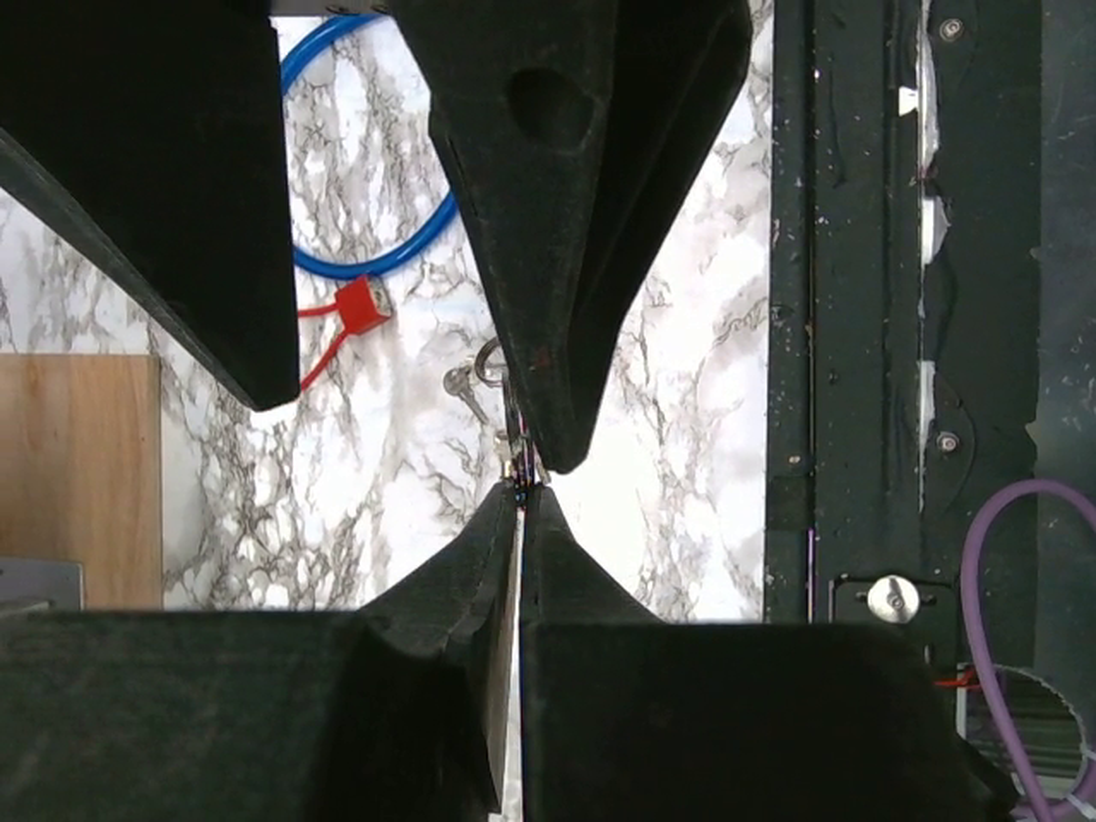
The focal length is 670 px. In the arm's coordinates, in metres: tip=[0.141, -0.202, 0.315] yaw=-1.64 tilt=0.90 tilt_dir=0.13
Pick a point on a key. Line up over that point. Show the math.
Key: pixel (458, 377)
Spot straight below the gripper: (659, 446)
Gap right in the picture ≈ -0.140 m
Gap up in the picture ≈ 0.048 m
Picture right, in the arm's axes = (cos(yaw), sin(yaw)) = (cos(-1.64), sin(-1.64)) = (-0.069, -0.998)
Picture up, in the arm's axes = (-sin(yaw), cos(yaw)) = (0.998, -0.069)
Move = gap right · picture right + gap up · picture up = -0.140 · (-0.069, -0.998) + 0.048 · (0.998, -0.069) = (0.058, 0.136) m
Target = tip + move = (0.141, -0.202) + (0.058, 0.136) = (0.199, -0.066) m
Distance to move = √(0.058² + 0.136²) = 0.148 m
Lined up before moving (within 0.02 m)? 0.148 ≥ 0.02, so no
